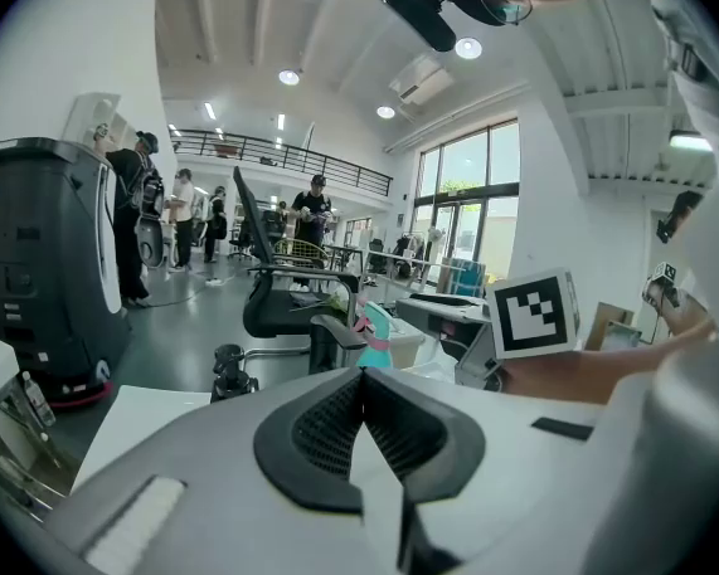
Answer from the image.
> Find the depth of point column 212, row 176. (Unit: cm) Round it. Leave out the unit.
399
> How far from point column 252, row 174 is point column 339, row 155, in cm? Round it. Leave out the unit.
283
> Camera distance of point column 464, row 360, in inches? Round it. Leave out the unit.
7
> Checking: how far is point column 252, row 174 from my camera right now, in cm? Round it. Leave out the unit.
428
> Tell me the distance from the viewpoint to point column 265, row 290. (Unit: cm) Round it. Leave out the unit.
62
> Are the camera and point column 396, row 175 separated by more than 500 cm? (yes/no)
Yes
